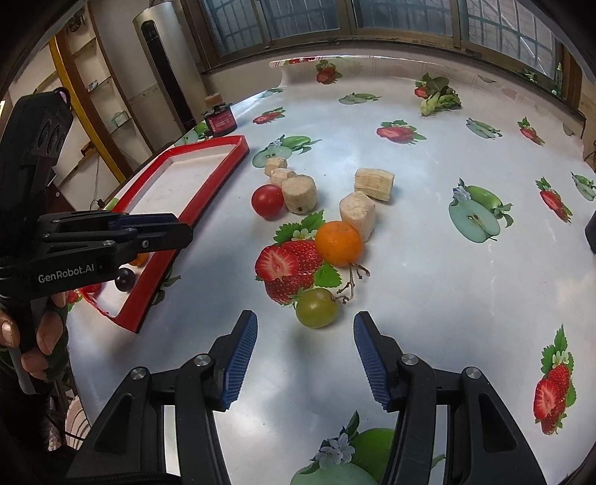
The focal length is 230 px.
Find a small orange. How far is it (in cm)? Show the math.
Position in the image: (338, 243)
Edges: (318, 229), (358, 256)
Size in the image = sqrt((358 - 318)^2 + (256 - 229)^2) = 48 px
Physical size: about 3.6 cm
Distance = focal length * physical size / size in the image = 230 * 3.6 / 48 = 17.2 cm
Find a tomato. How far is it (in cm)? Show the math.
Position in the image: (268, 197)
Edges: (263, 185), (271, 217)
Size in the image = sqrt((271 - 263)^2 + (217 - 185)^2) = 33 px
Physical size: about 3.2 cm
Distance = focal length * physical size / size in the image = 230 * 3.2 / 33 = 22.3 cm
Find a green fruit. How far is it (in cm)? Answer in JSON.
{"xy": [371, 445], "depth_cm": 10.2}
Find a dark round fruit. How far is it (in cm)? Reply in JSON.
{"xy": [125, 280], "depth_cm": 19.7}
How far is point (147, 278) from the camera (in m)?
0.184
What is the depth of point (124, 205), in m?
0.304
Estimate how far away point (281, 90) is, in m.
0.517
